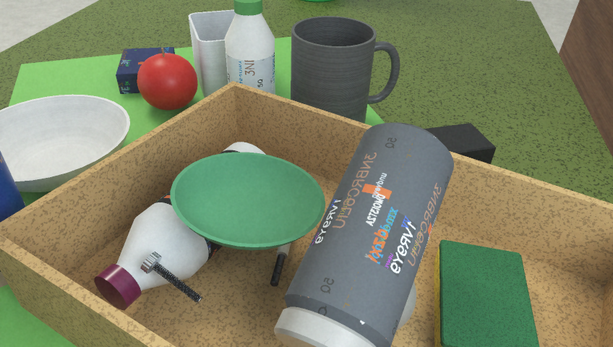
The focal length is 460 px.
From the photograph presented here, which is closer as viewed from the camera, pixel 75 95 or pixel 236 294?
pixel 236 294

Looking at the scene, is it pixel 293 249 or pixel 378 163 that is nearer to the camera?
pixel 378 163

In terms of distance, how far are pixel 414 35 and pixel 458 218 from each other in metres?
0.477

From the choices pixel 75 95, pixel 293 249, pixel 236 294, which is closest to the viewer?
pixel 236 294

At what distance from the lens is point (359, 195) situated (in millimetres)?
260

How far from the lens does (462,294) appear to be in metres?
0.323

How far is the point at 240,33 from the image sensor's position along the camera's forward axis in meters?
0.479

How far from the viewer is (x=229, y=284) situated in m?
0.356

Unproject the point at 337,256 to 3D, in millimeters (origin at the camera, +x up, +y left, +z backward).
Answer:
(-44, -16, -241)

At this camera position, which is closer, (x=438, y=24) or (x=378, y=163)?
(x=378, y=163)

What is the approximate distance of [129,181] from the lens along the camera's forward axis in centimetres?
38.1

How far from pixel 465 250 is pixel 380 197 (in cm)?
13.8

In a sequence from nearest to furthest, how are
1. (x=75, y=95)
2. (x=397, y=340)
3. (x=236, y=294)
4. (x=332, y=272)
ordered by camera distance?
(x=332, y=272) → (x=397, y=340) → (x=236, y=294) → (x=75, y=95)

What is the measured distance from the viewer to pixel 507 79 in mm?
665

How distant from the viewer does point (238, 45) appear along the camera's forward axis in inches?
18.97

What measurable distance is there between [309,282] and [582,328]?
229 mm

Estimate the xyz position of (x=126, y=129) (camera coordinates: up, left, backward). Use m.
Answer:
(0.043, 0.177, -0.451)

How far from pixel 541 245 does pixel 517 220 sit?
0.092 ft

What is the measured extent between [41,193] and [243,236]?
9.52 inches

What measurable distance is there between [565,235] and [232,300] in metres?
0.265

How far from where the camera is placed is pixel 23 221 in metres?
0.307

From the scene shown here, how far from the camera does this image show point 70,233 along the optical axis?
34.5 cm

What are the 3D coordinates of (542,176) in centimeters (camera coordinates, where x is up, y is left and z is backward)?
(-0.3, -25.1, -48.5)
